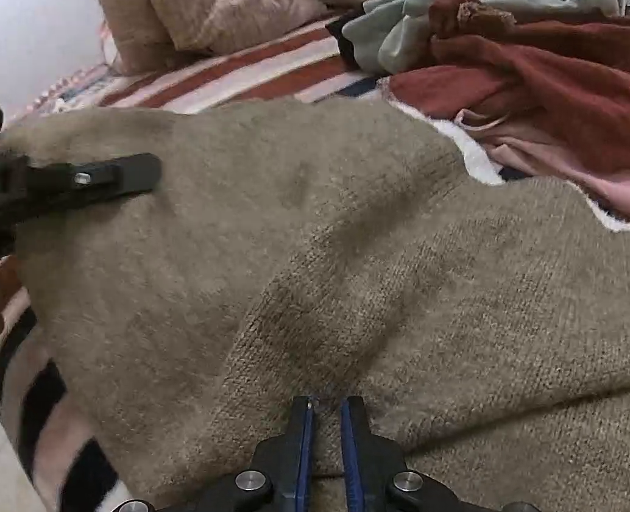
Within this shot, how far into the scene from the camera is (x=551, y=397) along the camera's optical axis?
0.090 meters

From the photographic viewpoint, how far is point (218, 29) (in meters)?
0.535

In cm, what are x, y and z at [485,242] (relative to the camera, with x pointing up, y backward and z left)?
(0.7, -14.1, -6.8)

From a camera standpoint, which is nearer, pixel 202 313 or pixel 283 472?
pixel 283 472

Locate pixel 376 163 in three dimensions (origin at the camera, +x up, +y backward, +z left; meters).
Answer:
(0.040, -0.158, -0.026)

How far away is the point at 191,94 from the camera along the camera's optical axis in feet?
1.498

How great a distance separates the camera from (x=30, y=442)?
0.156m

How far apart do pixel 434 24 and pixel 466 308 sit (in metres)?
0.308

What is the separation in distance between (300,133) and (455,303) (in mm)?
118

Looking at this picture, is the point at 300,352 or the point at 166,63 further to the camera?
the point at 166,63

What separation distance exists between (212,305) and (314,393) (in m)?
0.049

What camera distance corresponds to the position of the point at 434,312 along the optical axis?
12.6cm

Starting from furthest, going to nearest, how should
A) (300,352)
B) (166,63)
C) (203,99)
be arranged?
(166,63) → (203,99) → (300,352)

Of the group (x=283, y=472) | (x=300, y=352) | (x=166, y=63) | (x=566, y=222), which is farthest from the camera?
(x=166, y=63)

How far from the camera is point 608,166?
0.213 meters

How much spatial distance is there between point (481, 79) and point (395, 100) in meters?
0.082

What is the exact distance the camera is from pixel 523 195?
6.13 inches

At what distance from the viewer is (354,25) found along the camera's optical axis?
1.239 ft

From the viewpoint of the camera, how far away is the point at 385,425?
105 millimetres

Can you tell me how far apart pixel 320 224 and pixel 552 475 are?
115 mm

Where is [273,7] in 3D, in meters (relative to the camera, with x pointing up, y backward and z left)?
(0.473, -0.591, 0.076)

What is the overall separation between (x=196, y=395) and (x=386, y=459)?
69 millimetres

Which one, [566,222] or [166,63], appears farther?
[166,63]
